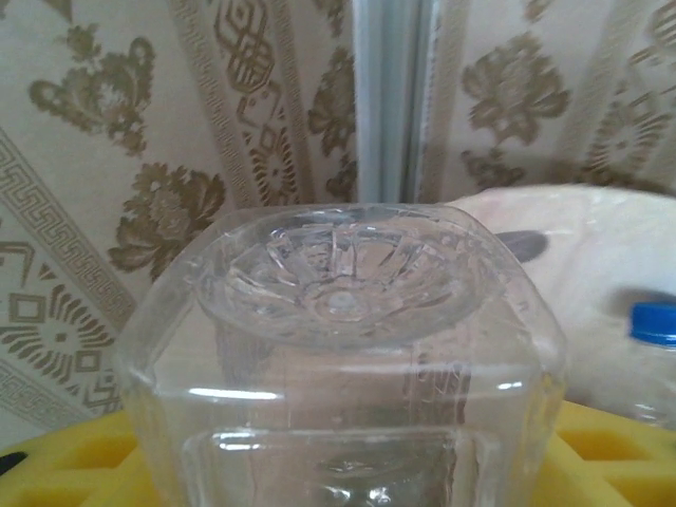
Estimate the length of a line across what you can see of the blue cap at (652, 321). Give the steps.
True size ≈ 2.2 cm
Endpoints: (652, 302), (652, 343)
Size in the image = 343 - 302 = 41 px
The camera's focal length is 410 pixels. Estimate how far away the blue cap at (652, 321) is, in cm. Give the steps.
Depth = focal length · true size / size in the image = 410 · 2.2 / 41 = 22.0 cm
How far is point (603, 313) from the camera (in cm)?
23.8
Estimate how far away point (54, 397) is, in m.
0.191
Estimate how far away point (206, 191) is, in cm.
21.4
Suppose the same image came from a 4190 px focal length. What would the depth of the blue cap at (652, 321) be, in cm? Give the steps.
Depth = focal length · true size / size in the image = 4190 · 2.2 / 41 = 224.8 cm
